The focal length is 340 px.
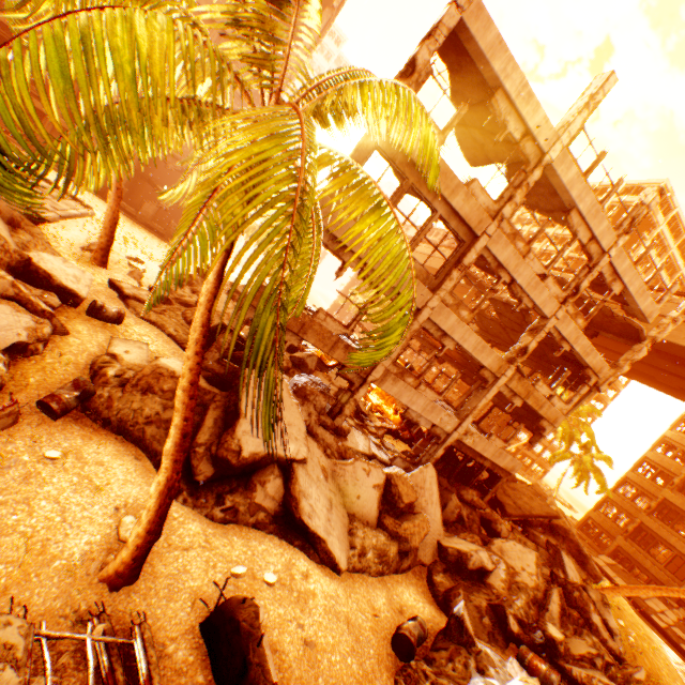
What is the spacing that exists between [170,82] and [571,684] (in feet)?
48.5

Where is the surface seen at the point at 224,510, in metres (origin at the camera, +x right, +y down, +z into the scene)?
(-2.54, 3.60, 7.35)

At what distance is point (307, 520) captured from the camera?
25.6ft

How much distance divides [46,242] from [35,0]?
7400 mm

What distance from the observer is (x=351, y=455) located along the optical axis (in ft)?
38.9

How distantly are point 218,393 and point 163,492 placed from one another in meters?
4.42

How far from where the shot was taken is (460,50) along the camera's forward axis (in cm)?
977

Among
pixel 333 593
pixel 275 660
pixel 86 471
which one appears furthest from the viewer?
pixel 333 593

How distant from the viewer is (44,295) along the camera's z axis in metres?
8.95

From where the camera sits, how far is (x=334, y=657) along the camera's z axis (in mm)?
6094

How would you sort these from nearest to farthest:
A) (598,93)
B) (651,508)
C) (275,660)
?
(275,660)
(598,93)
(651,508)

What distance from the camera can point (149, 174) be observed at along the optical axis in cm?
3231

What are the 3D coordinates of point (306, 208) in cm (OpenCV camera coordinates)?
(-30, -111, 282)

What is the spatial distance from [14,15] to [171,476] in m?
6.11

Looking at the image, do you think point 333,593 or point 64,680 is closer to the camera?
point 64,680

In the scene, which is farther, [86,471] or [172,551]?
[86,471]

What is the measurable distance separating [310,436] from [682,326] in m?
25.6

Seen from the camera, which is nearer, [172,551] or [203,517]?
[172,551]

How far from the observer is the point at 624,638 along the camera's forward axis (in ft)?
58.2

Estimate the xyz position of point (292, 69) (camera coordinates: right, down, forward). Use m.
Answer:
(-4.49, -24.69, 30.92)

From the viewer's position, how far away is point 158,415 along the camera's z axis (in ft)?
27.0

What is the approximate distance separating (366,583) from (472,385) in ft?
49.9

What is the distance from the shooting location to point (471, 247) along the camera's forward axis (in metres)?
11.2
